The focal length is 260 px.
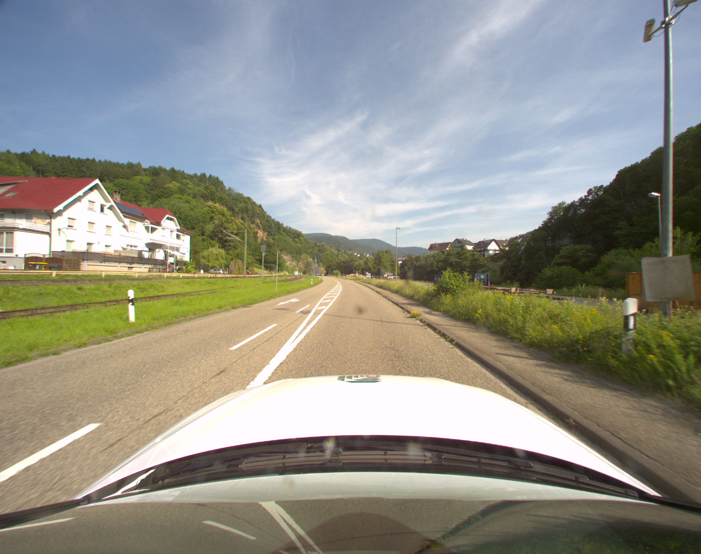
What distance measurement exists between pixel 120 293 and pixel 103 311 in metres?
8.37

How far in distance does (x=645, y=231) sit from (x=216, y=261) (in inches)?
4425

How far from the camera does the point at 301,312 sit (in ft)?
37.4

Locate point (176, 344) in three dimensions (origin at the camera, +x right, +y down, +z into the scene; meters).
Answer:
(-4.25, 1.61, 6.22)

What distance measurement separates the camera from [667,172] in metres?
5.27

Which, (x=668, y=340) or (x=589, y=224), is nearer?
(x=668, y=340)

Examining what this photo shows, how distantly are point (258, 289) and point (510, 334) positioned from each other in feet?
76.5

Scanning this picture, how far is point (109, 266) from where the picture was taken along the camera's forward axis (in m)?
32.5

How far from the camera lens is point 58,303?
12.0 metres

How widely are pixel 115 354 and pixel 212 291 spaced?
16.4 m

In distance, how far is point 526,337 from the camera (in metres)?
5.38

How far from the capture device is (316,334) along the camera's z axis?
23.2 ft

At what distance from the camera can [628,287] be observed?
15158mm

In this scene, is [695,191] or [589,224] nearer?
[695,191]

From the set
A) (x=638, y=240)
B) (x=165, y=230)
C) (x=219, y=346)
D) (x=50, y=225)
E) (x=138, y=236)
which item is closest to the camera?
(x=219, y=346)

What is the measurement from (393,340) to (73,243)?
1701 inches

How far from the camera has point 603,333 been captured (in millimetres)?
4067

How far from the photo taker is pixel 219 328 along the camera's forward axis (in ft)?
26.2

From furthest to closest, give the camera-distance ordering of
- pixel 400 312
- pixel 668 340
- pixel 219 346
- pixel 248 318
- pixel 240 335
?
pixel 400 312
pixel 248 318
pixel 240 335
pixel 219 346
pixel 668 340

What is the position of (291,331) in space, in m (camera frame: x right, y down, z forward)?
(-1.84, 1.58, 7.53)

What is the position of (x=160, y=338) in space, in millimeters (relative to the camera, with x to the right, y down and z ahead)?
(-5075, 1619, 6834)

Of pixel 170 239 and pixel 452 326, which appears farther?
pixel 170 239

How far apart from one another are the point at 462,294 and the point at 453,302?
0.57 meters
